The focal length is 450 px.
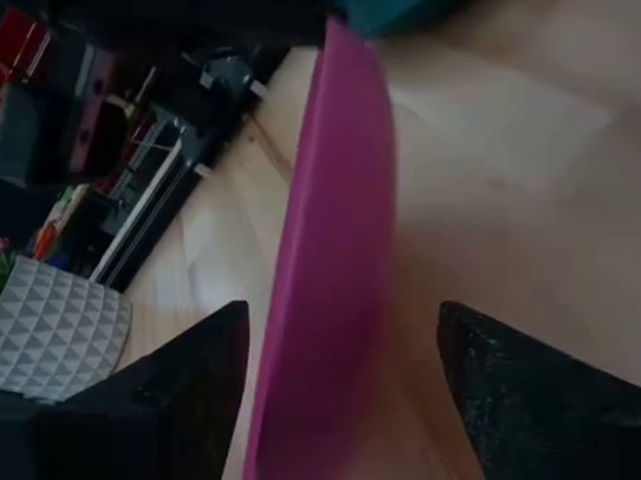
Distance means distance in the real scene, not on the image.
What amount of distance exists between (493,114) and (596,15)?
5.7cm

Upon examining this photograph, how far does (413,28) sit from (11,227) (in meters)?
4.27

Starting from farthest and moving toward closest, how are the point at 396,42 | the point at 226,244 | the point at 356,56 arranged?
the point at 226,244
the point at 396,42
the point at 356,56

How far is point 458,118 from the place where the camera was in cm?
23.9

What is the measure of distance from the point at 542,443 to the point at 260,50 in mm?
465

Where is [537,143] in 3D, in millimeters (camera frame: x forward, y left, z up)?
(195, -94, 42)

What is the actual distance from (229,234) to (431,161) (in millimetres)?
211

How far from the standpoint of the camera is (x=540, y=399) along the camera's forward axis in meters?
0.07

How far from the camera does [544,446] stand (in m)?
0.07

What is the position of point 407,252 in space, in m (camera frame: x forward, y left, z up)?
(0.225, -0.043, -0.006)

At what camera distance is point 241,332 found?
0.09m

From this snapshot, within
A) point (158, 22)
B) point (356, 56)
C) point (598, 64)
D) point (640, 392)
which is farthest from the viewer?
point (598, 64)

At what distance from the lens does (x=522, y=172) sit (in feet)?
0.64

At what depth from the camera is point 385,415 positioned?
0.19 m

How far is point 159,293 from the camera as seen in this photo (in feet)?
1.51

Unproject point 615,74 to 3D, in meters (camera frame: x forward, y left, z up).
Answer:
(0.182, -0.118, 0.067)

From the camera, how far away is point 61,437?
3.7cm

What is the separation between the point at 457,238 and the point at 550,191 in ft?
0.14

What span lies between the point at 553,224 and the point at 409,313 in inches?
2.82

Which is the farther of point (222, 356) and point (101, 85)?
point (101, 85)

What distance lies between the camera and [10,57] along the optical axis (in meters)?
3.03

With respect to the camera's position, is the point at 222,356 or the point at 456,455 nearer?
the point at 222,356

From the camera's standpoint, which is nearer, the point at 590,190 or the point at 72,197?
the point at 590,190
